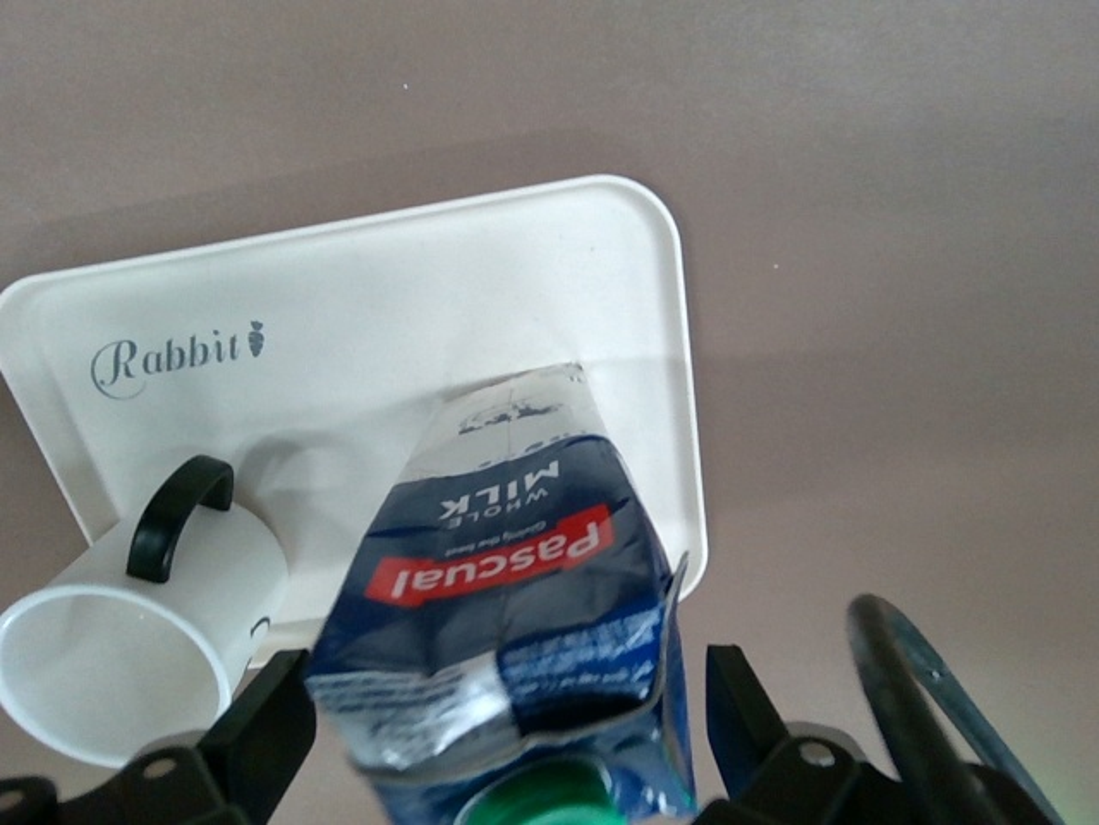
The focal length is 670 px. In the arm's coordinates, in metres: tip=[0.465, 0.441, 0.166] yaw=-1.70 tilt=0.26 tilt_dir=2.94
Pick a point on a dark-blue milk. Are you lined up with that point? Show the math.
Dark-blue milk: pixel (516, 568)
Going straight down, the gripper lands at: (533, 414)
Error right in the image ≈ 0.004 m
Error up in the image ≈ 0.033 m, ignoring height (the point only appears below the landing spot because of the viewpoint)
Image right, in the arm's axes = (cos(yaw), sin(yaw)) = (cos(-1.70), sin(-1.70)) = (-0.129, -0.992)
Image up, in the arm's axes = (-sin(yaw), cos(yaw)) = (0.992, -0.129)
Move = error right · image right + error up · image up = 0.004 · (-0.129, -0.992) + 0.033 · (0.992, -0.129) = (0.032, -0.008) m
New position = tip + move = (0.465, 0.441) + (0.032, -0.008) = (0.497, 0.433) m
Length of the move = √(0.032² + (-0.008)²) = 0.033 m
Lined up (within 0.02 m)? 0.033 ≥ 0.02, so no
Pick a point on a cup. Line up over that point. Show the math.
Cup: pixel (122, 647)
Going straight down, the gripper lands at: (533, 414)
Error right in the image ≈ -0.191 m
Error up in the image ≈ -0.095 m
Image right, in the arm's axes = (cos(yaw), sin(yaw)) = (cos(-1.70), sin(-1.70)) = (-0.129, -0.992)
Image up, in the arm's axes = (-sin(yaw), cos(yaw)) = (0.992, -0.129)
Move = error right · image right + error up · image up = -0.191 · (-0.129, -0.992) + (-0.095) · (0.992, -0.129) = (-0.070, 0.202) m
New position = tip + move = (0.465, 0.441) + (-0.070, 0.202) = (0.395, 0.643) m
Length of the move = √((-0.070)² + 0.202²) = 0.214 m
Lined up to begin with (within 0.02 m)? 0.214 ≥ 0.02, so no
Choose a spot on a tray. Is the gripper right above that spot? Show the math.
Tray: pixel (430, 308)
Going straight down, the gripper lands at: (533, 414)
Error right in the image ≈ -0.044 m
Error up in the image ≈ 0.052 m
Image right, in the arm's axes = (cos(yaw), sin(yaw)) = (cos(-1.70), sin(-1.70)) = (-0.129, -0.992)
Image up, in the arm's axes = (-sin(yaw), cos(yaw)) = (0.992, -0.129)
Move = error right · image right + error up · image up = -0.044 · (-0.129, -0.992) + 0.052 · (0.992, -0.129) = (0.057, 0.037) m
New position = tip + move = (0.465, 0.441) + (0.057, 0.037) = (0.522, 0.478) m
Length of the move = √(0.057² + 0.037²) = 0.068 m
Lined up (within 0.02 m)? 0.068 ≥ 0.02, so no
